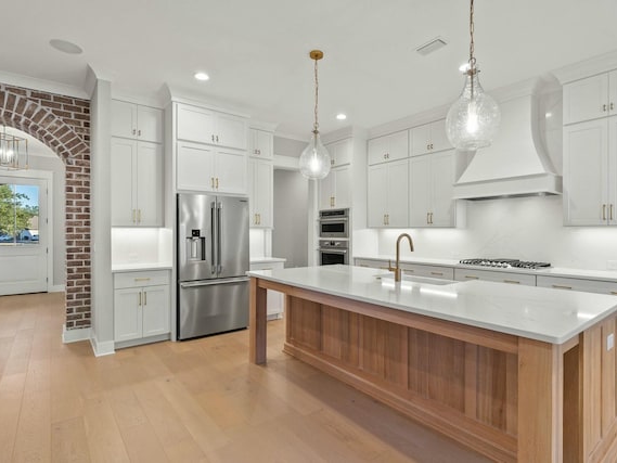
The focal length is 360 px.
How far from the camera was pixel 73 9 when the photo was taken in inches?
106

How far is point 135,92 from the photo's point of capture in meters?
4.19

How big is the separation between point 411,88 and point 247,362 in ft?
11.2

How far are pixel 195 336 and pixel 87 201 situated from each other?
79.2 inches

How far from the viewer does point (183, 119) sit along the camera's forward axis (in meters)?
4.30

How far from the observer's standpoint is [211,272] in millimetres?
4446

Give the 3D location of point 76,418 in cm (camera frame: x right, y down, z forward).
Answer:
(-158, 127, 253)

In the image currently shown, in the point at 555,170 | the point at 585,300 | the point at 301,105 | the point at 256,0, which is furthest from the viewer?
the point at 301,105

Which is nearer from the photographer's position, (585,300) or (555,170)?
(585,300)

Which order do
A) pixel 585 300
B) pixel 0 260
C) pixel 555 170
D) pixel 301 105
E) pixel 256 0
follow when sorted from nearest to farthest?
pixel 585 300 < pixel 256 0 < pixel 555 170 < pixel 301 105 < pixel 0 260

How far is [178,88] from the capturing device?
13.4 ft

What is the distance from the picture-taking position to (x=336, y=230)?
5789 millimetres

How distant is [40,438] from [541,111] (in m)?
5.20

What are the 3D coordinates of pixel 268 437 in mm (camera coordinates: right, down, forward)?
(-247, 1280, 2269)

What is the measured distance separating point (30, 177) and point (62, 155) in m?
3.98

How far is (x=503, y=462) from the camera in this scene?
194cm

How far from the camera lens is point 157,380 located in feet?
10.4

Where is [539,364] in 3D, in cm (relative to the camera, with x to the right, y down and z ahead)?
(95, 55, 147)

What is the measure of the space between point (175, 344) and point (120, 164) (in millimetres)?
2120

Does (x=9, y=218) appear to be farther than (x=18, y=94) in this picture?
Yes

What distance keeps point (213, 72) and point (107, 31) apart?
968 millimetres

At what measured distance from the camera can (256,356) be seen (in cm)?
349

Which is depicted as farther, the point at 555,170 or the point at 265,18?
the point at 555,170
